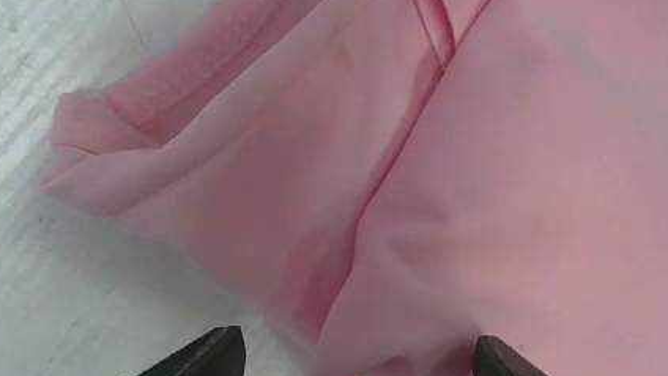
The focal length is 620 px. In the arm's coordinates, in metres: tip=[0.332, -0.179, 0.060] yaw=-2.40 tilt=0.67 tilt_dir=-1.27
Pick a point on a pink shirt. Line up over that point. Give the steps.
Pink shirt: pixel (569, 159)
Spot straight below the gripper: (351, 342)
Offset right in the picture ≈ 0.060 m
Offset up in the picture ≈ 0.042 m
Picture right, in the arm's axes = (cos(yaw), sin(yaw)) = (cos(-2.40), sin(-2.40)) = (-0.737, -0.675)
Picture up, in the arm's axes = (-sin(yaw), cos(yaw)) = (0.675, -0.737)
Move = offset right × picture right + offset up × picture up = 0.060 × (-0.737, -0.675) + 0.042 × (0.675, -0.737) = (-0.016, -0.071) m
Target = tip + move = (0.332, -0.179) + (-0.016, -0.071) = (0.316, -0.250) m
Length of the move = √((-0.016)² + (-0.071)²) = 0.073 m
Lined up already (within 0.02 m)? 0.073 ≥ 0.02, so no
